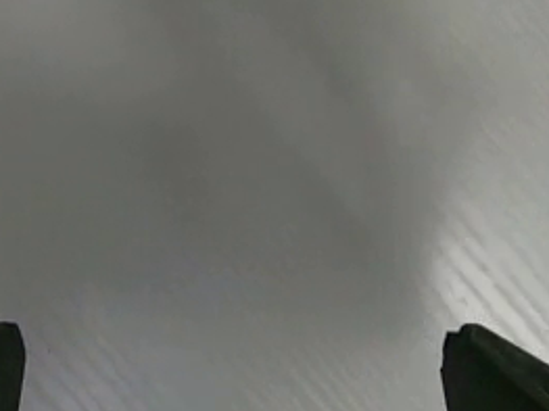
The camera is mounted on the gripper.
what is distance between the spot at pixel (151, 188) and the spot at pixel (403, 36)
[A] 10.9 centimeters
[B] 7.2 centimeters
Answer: B
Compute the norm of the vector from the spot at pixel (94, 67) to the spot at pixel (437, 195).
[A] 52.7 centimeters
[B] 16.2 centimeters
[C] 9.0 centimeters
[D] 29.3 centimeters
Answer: C
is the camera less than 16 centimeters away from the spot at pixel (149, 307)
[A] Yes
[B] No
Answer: B
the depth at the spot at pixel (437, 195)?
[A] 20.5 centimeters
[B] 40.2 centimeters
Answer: A
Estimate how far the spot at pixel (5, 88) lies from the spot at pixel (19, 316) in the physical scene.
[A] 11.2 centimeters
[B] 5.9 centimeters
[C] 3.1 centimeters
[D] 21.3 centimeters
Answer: B
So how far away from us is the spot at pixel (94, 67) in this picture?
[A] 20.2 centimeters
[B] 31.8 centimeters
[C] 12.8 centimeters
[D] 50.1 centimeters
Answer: A
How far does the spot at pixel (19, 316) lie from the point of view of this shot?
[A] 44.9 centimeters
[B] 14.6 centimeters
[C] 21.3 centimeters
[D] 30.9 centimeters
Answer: C
